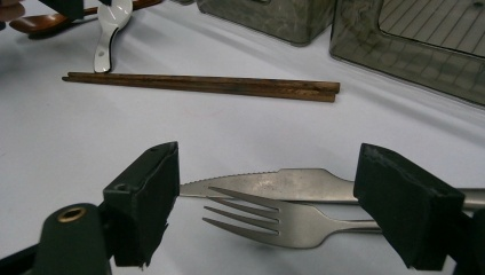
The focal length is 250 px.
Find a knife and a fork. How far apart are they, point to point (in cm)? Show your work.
Knife: pixel (309, 185), depth ≈ 13.9 cm
Fork: pixel (300, 227), depth ≈ 12.6 cm
Offset in the image plane ≈ 2.1 cm
Depth offset = 13.9 − 12.6 = 1.3 cm
Distance = √(offset in the image plane² + depth offset²) = √(2.1² + 1.3²) = 2.5 cm
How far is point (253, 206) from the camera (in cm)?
13.6
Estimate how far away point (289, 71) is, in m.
0.202
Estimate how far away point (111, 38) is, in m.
0.256
